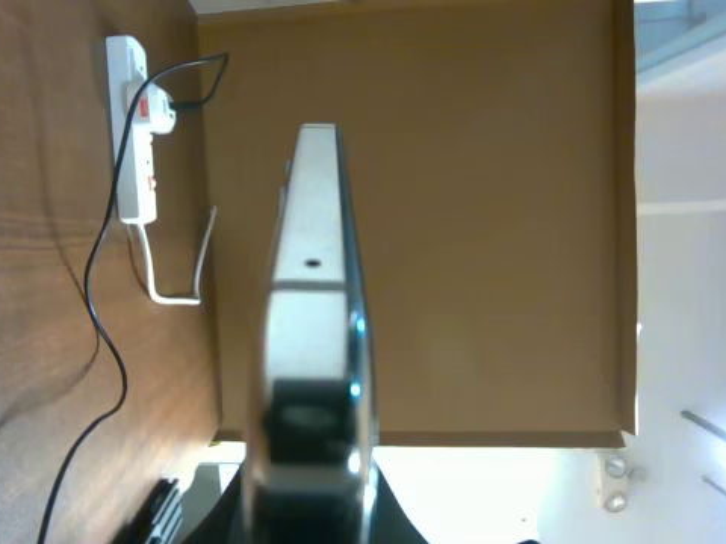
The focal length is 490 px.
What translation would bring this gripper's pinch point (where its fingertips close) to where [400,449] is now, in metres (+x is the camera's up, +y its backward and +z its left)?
(-0.312, -0.869, -0.080)

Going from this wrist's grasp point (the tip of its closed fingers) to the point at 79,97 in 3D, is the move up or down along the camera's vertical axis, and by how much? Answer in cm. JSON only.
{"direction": "up", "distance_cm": 20.4}

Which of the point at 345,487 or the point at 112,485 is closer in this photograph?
the point at 345,487

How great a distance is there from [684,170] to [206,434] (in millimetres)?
2111

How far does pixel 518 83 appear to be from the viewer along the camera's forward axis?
2.976ft

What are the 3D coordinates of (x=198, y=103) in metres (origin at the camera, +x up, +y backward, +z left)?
(0.299, -0.845, 0.291)

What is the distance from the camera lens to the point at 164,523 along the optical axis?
573 millimetres

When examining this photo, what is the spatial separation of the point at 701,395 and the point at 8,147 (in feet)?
9.70

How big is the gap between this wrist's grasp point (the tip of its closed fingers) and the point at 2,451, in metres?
0.35

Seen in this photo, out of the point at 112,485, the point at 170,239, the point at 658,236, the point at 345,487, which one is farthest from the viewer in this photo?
the point at 658,236

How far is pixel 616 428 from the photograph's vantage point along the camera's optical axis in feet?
3.12

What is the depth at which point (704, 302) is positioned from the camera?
2448 millimetres

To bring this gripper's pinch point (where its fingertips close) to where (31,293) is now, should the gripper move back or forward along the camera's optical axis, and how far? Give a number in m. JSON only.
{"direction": "forward", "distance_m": 0.269}

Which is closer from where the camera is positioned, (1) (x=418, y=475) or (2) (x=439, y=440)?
(2) (x=439, y=440)

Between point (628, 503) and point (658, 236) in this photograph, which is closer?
point (658, 236)

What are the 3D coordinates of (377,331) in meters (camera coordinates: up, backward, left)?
(-0.114, -0.943, -0.025)

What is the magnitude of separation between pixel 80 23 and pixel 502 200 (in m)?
0.71

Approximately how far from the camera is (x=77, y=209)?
44.2 centimetres

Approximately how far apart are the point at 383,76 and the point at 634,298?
0.60m

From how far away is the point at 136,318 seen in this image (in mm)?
566

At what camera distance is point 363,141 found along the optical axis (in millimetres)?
915

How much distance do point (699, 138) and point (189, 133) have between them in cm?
207.1

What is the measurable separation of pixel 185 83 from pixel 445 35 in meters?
0.47

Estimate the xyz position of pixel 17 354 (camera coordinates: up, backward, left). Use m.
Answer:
(-0.062, -0.344, 0.259)

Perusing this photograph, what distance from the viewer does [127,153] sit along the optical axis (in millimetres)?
523

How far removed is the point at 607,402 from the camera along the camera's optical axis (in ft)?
3.12

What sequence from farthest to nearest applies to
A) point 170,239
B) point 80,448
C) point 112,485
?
point 170,239 > point 112,485 > point 80,448
